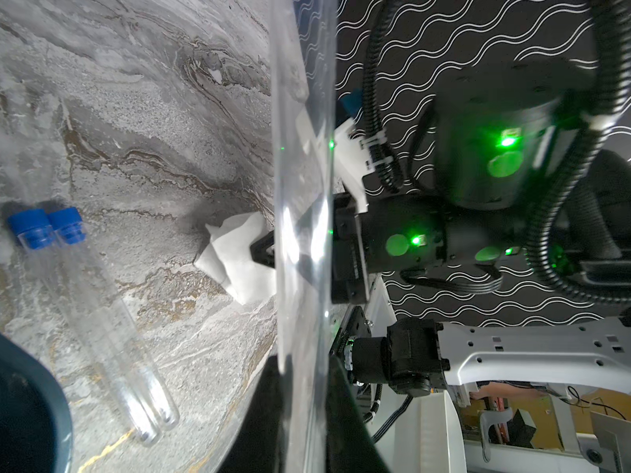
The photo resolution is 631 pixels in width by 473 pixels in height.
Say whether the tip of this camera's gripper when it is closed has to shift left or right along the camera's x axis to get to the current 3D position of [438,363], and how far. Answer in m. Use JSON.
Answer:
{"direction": "right", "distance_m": 0.169}

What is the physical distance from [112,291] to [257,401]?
16.7cm

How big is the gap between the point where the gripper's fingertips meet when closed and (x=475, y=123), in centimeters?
14.4

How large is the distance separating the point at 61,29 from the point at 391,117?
0.534m

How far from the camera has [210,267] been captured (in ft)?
0.843

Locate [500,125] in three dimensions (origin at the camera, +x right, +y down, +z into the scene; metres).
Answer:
(0.096, -0.054, 0.139)

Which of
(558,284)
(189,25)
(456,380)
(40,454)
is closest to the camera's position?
(40,454)

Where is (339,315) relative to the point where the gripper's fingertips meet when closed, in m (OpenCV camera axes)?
(0.044, 0.080, 0.370)

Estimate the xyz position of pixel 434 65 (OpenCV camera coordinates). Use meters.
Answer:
(0.230, -0.311, 0.508)

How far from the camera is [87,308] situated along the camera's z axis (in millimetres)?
168

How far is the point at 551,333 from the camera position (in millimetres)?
320

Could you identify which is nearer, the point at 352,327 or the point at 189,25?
the point at 189,25

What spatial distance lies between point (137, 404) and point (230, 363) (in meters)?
0.083

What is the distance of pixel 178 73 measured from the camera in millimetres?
269

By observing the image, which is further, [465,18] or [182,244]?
[465,18]

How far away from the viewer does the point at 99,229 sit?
18.3 centimetres

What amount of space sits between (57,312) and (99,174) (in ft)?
0.303

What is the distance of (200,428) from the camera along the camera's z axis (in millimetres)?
220

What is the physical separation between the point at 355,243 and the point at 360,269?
2.0 cm

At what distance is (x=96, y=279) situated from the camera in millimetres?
175

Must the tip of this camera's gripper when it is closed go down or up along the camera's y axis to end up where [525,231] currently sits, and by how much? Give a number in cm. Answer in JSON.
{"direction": "up", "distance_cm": 4.9}

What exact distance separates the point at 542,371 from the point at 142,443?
403 millimetres

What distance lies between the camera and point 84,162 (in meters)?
0.181

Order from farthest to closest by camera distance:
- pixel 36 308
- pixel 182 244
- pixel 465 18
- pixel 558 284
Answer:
pixel 465 18, pixel 182 244, pixel 558 284, pixel 36 308

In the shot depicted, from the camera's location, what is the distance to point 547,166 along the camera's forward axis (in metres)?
0.150

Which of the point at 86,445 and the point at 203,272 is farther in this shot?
the point at 203,272

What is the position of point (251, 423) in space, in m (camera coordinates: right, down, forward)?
(-0.016, 0.043, 0.066)
